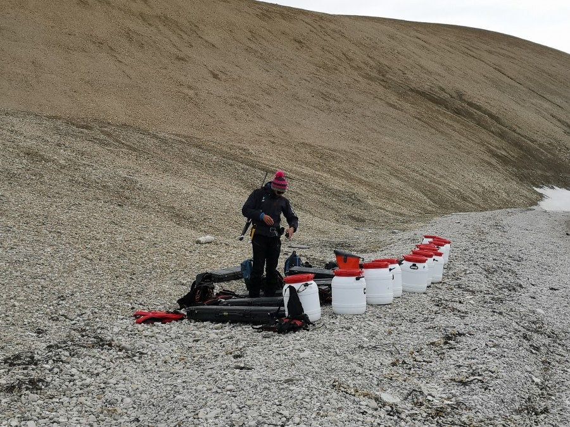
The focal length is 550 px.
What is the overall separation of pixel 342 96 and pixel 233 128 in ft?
37.7

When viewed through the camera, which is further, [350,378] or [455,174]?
[455,174]

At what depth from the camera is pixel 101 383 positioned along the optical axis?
17.6 ft

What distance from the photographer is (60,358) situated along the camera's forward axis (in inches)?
229

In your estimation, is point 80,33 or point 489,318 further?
point 80,33

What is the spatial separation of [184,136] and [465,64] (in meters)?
36.9

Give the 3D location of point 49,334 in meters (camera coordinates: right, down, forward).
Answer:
(-2.74, 1.42, 6.41)

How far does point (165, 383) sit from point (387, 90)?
1425 inches

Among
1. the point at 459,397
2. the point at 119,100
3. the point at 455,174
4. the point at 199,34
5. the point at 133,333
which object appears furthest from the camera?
the point at 199,34

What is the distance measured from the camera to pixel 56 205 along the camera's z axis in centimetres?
1208

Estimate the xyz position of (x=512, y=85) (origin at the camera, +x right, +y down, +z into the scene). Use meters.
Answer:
(21.26, -12.01, 51.31)

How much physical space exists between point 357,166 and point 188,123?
8.02 m

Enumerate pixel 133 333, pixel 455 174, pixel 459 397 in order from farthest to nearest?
pixel 455 174
pixel 133 333
pixel 459 397

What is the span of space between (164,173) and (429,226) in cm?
847

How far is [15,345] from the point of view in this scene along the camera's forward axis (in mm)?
6027

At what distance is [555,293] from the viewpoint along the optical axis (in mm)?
9500

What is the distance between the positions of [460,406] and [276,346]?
80.3 inches

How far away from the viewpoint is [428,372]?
5.61 metres

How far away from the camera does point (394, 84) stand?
40531 mm

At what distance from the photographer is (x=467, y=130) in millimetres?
37875

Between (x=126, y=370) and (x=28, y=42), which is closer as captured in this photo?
(x=126, y=370)

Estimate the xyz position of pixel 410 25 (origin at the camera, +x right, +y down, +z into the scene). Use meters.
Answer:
(13.63, -20.39, 59.56)

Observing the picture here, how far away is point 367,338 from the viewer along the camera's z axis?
636cm
